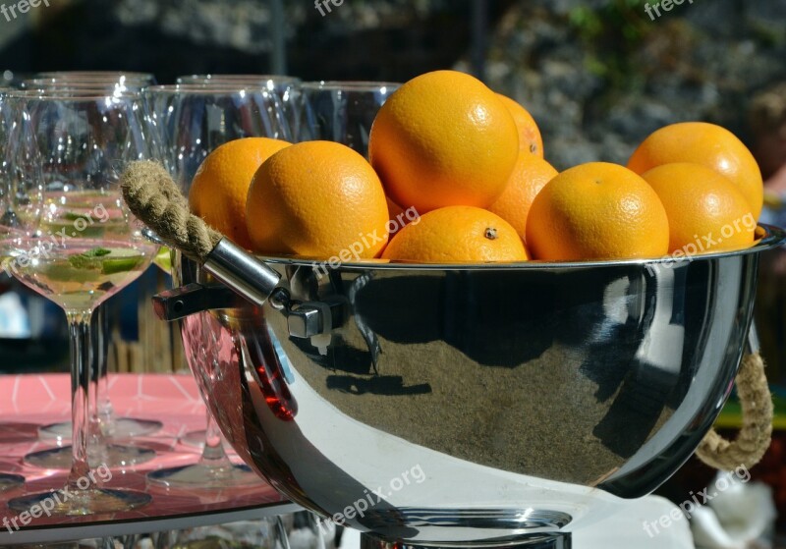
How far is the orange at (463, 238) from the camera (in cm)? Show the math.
Opposite edges: (381, 254), (529, 255)
True span: about 7.3 cm
Apparent span = sqrt((529 - 381)^2 + (255 - 254)^2) = 148 px
Focal length: about 2680 px
Distance = focal length * true span / apparent span = 2680 * 7.3 / 148 = 132.2 cm
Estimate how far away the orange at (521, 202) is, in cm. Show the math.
Opposite edges: (538, 156), (508, 222)
True span: about 3.9 cm
Apparent span = sqrt((538 - 508)^2 + (222 - 156)^2) = 72 px
Distance = focal length * true span / apparent span = 2680 * 3.9 / 72 = 145.2 cm
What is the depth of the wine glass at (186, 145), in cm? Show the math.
Opposite edges: (217, 83), (230, 485)
True span: about 24.5 cm
Apparent span = sqrt((230 - 217)^2 + (485 - 83)^2) = 402 px
Distance = focal length * true span / apparent span = 2680 * 24.5 / 402 = 163.3 cm
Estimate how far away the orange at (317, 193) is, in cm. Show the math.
Opposite edges: (245, 205), (387, 205)
True span: about 7.1 cm
Apparent span = 387 - 245 = 142 px
Distance = focal length * true span / apparent span = 2680 * 7.1 / 142 = 134.0 cm
